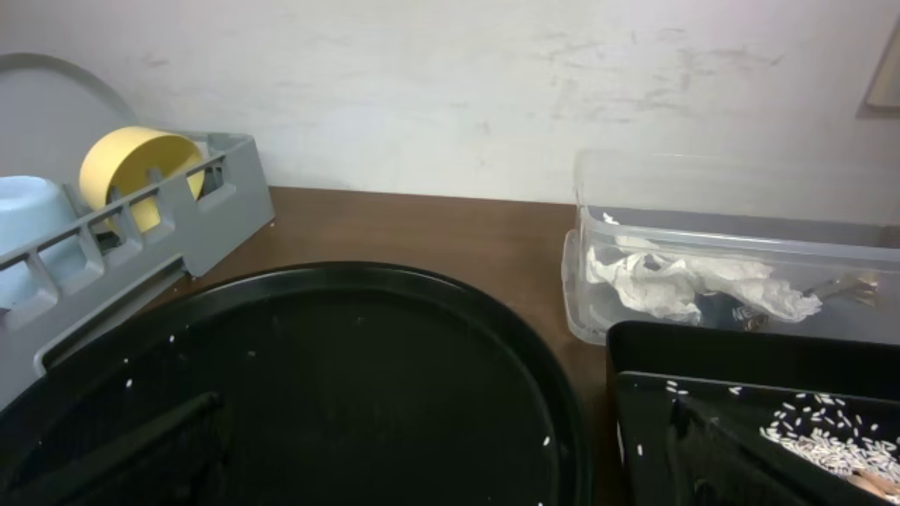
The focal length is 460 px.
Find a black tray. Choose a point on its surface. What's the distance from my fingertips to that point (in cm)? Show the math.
Where the fingertips would meet: pixel (445, 419), depth ≈ 9.5 cm
Black tray: pixel (438, 464), depth ≈ 26.6 cm
Forward = object depth − fingertip depth = 26.6 − 9.5 = 17.1 cm
Right of the fingertips ≈ -0.4 cm
Down from the fingertips ≈ 9.0 cm
Distance = √(forward² + right² + down²) = √(17.1² + (-0.4)² + 9.0²) = 19.3 cm
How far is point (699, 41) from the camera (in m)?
0.485
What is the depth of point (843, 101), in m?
0.489
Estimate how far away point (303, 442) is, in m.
0.280
